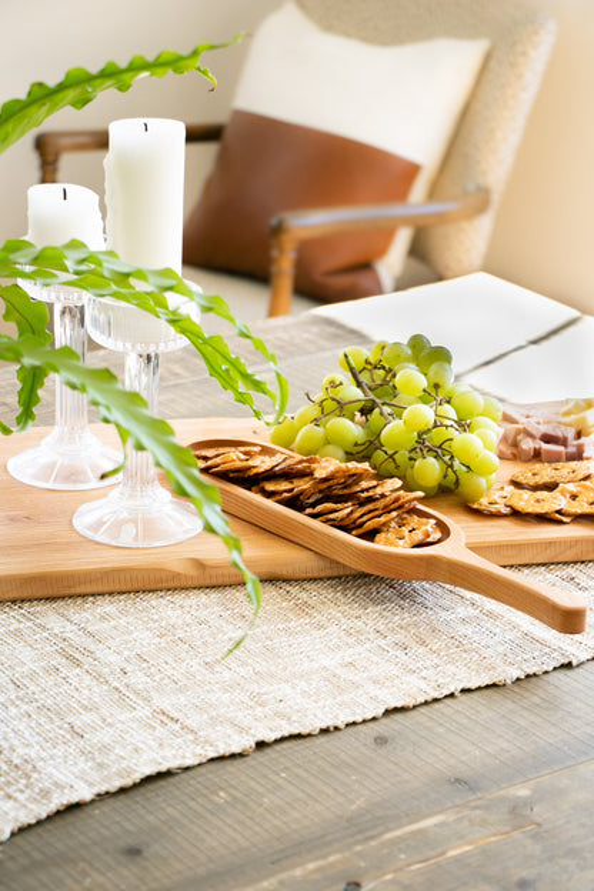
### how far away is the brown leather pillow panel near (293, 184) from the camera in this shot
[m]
Around 3.150m

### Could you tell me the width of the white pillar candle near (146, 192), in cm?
Around 5.8cm

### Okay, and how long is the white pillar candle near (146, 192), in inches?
Around 4.4in

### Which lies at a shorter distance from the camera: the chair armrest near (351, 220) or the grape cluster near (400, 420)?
The grape cluster

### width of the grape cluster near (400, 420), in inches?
Around 6.4in

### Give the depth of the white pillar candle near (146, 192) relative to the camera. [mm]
Around 1349mm

